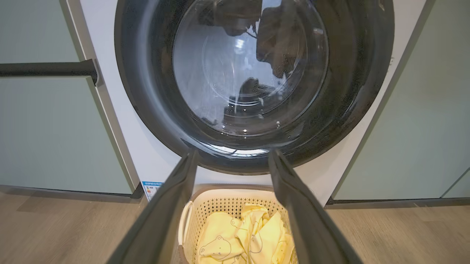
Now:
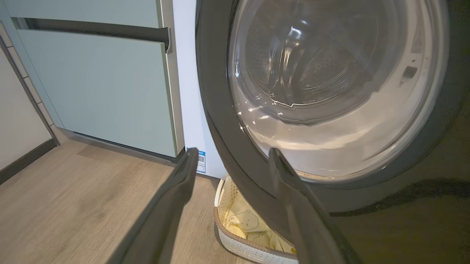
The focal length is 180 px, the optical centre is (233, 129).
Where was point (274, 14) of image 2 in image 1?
[203, 34]
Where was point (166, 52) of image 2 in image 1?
[96, 85]
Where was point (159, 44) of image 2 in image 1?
[85, 78]
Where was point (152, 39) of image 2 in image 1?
[76, 74]
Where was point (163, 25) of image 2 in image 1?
[85, 57]
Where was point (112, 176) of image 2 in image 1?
[62, 229]
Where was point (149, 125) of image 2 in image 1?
[94, 165]
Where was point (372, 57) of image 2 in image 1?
[305, 65]
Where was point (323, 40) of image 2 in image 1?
[257, 54]
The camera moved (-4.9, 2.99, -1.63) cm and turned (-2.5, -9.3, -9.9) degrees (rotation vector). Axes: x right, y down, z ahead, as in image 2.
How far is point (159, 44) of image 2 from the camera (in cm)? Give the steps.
In image 1: (85, 78)
Lens distortion: too large to triangulate
Depth ≈ 41.5 cm
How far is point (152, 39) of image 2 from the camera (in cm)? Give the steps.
In image 1: (76, 74)
Lens distortion: too large to triangulate
Depth ≈ 41.9 cm
